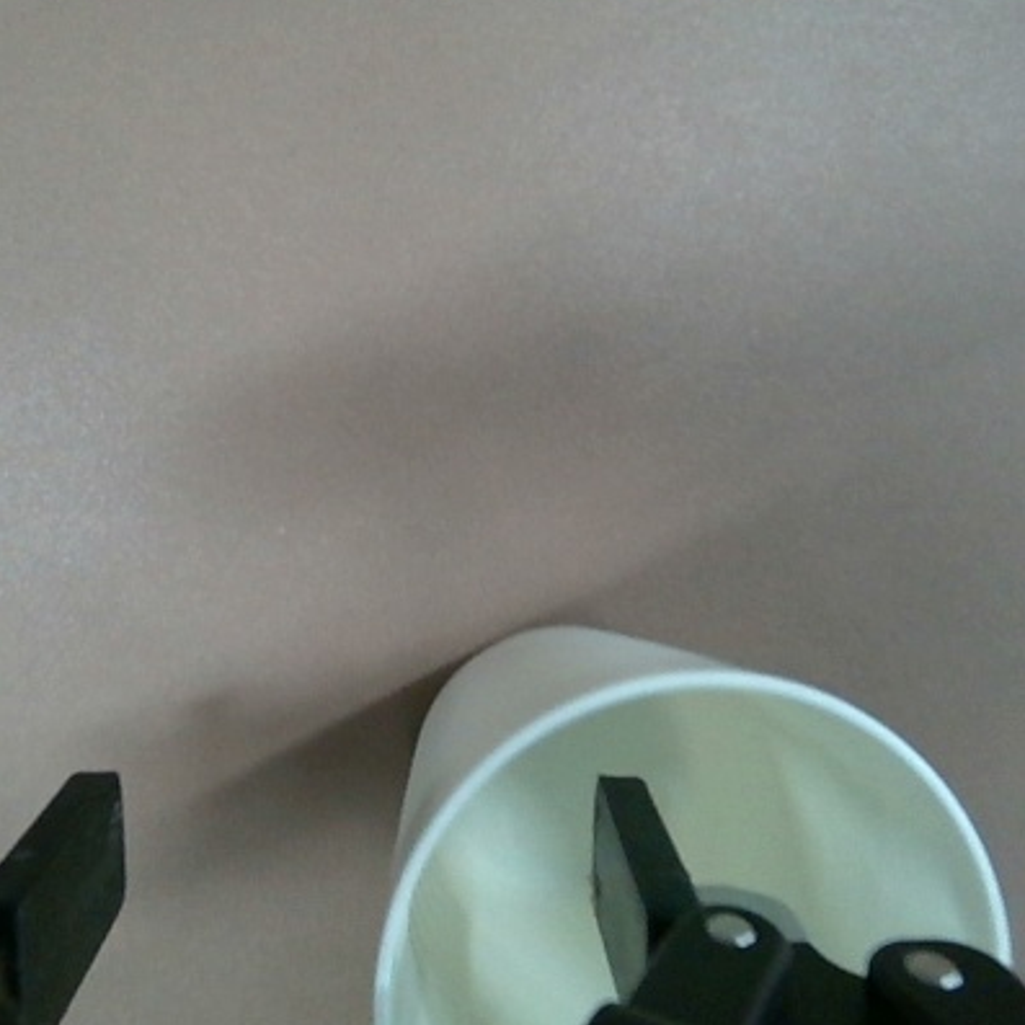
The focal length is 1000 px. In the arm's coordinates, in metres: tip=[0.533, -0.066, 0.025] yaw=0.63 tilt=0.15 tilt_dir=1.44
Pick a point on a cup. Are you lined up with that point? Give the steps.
Cup: at (489, 871)
Spot straight below the gripper: (355, 846)
Offset right in the image ≈ 0.026 m
Offset up in the image ≈ -0.018 m
Image right, in the arm's axes = (cos(yaw), sin(yaw)) = (cos(0.63), sin(0.63)) = (0.808, 0.589)
Image up, in the arm's axes = (-sin(yaw), cos(yaw)) = (-0.589, 0.808)
Move = offset right × image right + offset up × image up = 0.026 × (0.808, 0.589) + (-0.018) × (-0.589, 0.808) = (0.032, 0.001) m
Target = tip + move = (0.533, -0.066) + (0.032, 0.001) = (0.565, -0.065) m
Length of the move = √(0.032² + 0.001²) = 0.032 m
Lined up (within 0.02 m)? 0.032 ≥ 0.02, so no
